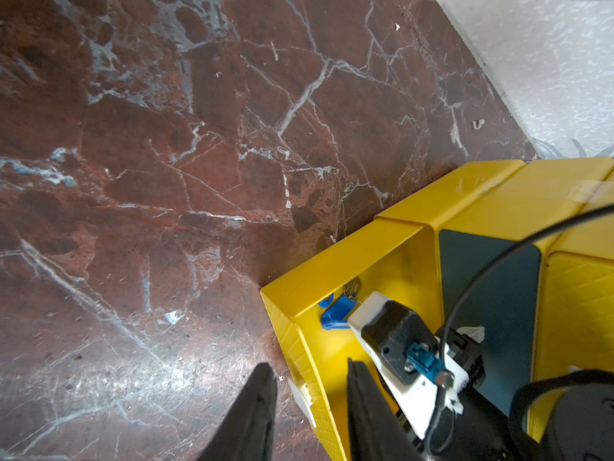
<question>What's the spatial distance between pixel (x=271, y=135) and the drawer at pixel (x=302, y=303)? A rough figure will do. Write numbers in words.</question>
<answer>One hundred twenty-seven millimetres.</answer>
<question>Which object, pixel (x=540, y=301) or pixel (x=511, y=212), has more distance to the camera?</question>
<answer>Pixel (x=511, y=212).</answer>
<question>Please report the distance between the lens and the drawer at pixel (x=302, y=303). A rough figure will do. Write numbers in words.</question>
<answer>One hundred eighty-five millimetres.</answer>
